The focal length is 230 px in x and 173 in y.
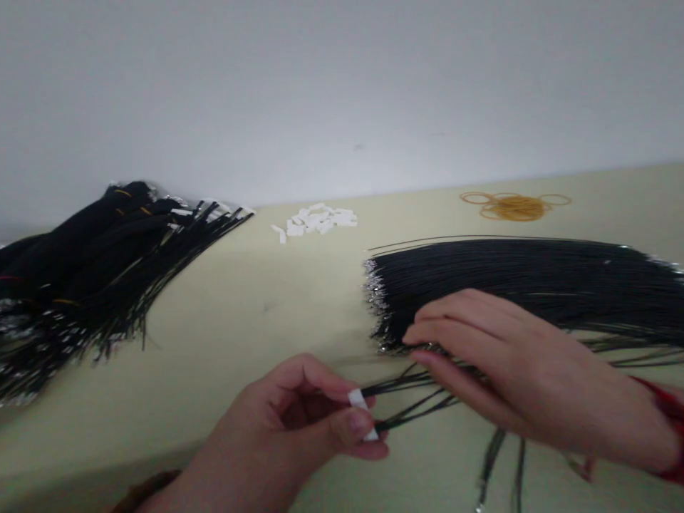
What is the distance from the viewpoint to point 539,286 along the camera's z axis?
9.30 inches

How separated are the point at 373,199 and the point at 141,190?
412mm

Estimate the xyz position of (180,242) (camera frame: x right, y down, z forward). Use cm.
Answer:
(-26.1, -2.9, 35.8)

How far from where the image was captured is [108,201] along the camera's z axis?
37.1 cm

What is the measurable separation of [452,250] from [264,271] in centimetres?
24.9

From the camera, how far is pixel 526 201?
370mm

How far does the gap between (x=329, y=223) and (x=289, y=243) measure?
0.267 feet

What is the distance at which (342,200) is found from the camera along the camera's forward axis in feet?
1.438

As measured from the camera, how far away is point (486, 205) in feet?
1.247

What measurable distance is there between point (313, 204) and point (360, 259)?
0.206 meters

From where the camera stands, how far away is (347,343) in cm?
21.0

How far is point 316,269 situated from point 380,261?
0.273 ft

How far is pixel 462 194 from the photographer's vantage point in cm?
42.4

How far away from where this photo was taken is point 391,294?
0.797 ft

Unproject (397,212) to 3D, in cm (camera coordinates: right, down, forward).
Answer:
(9.4, -10.0, 38.8)

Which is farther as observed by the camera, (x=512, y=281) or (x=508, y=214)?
(x=508, y=214)

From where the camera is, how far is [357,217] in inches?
15.21

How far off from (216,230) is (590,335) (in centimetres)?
49.6

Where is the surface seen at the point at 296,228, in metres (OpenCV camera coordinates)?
(-0.076, -0.061, 0.371)
